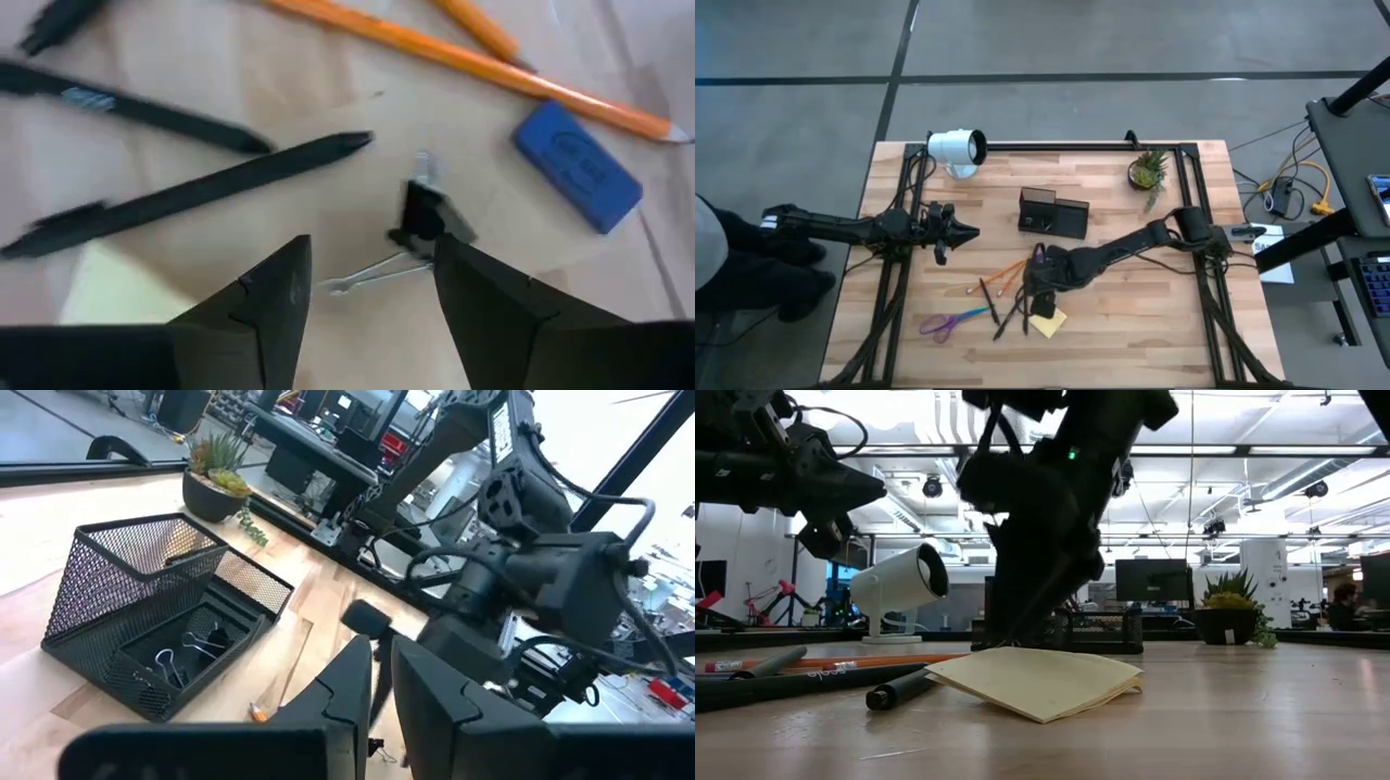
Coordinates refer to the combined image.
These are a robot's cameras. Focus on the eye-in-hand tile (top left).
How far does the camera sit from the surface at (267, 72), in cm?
around 14.7 centimetres

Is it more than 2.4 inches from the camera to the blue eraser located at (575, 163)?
yes

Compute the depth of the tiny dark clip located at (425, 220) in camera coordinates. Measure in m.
around 0.129 metres

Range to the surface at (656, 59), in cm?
around 14.2 centimetres

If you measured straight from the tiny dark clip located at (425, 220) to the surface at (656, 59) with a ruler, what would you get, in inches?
around 4.6 inches

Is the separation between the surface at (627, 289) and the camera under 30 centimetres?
yes

